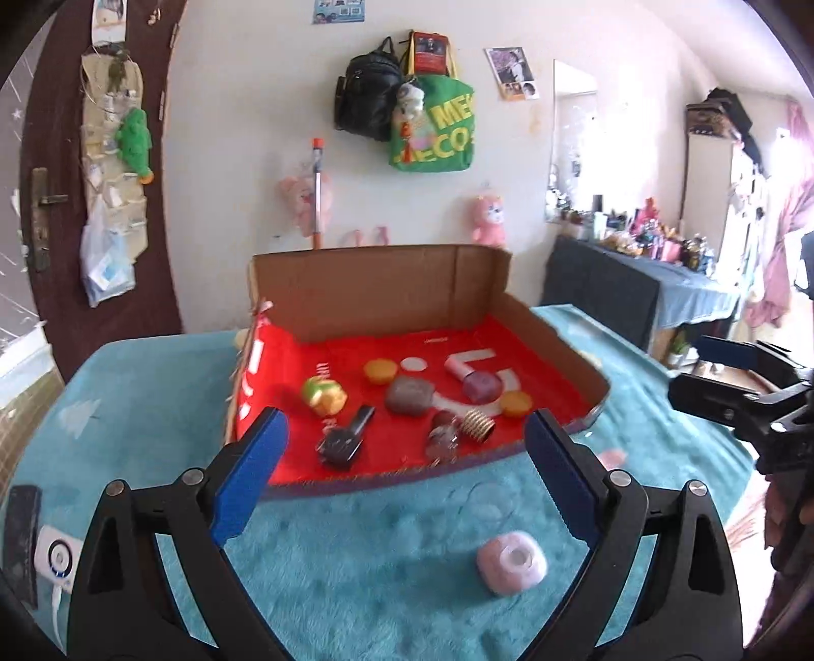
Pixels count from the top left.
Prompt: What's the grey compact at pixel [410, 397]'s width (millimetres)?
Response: 50 millimetres.

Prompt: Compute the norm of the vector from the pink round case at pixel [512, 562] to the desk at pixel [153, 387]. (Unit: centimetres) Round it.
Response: 45 centimetres.

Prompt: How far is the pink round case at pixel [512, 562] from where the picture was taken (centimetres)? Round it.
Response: 16 centimetres.

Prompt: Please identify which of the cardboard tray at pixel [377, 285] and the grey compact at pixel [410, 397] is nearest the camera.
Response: The grey compact.

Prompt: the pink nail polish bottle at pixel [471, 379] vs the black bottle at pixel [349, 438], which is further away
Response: The pink nail polish bottle.

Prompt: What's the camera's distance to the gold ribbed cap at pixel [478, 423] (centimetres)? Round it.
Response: 29 centimetres.

